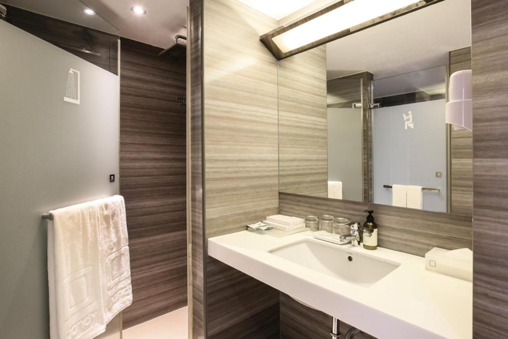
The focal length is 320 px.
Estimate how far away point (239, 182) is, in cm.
172.4
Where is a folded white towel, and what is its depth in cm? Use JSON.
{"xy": [285, 220], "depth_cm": 173.7}
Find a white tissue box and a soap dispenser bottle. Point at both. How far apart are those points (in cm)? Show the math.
White tissue box: at (450, 262), depth ≈ 116.9 cm
Soap dispenser bottle: at (369, 232), depth ≈ 144.1 cm
Gap across the image ≈ 20.6 cm
Depth gap = 144.1 - 116.9 = 27.2 cm
Total distance = √(gap across the image² + depth gap²) = √(20.6² + 27.2²) = 34.1 cm
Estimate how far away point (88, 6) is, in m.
1.71
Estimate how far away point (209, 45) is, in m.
1.59
